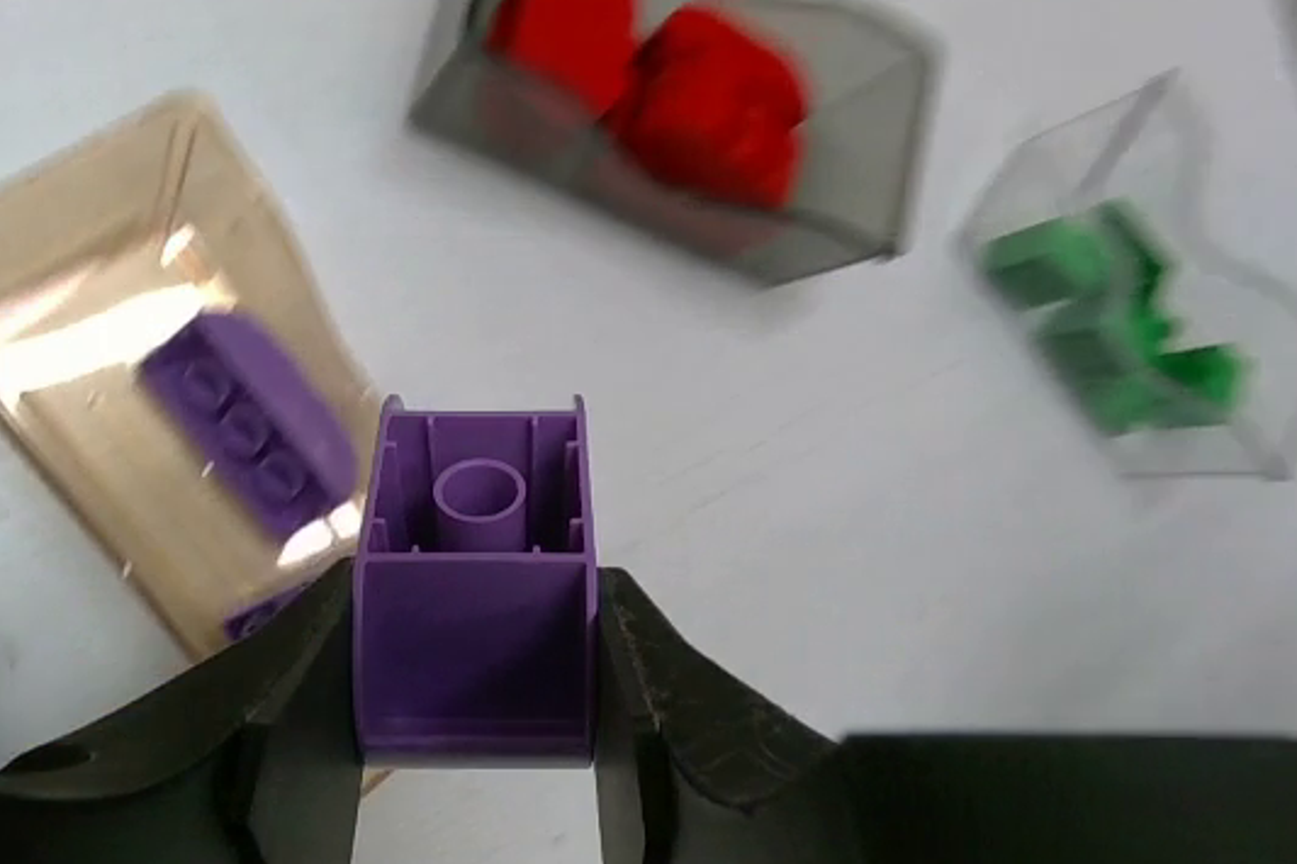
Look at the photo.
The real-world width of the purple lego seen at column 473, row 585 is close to 3 cm.
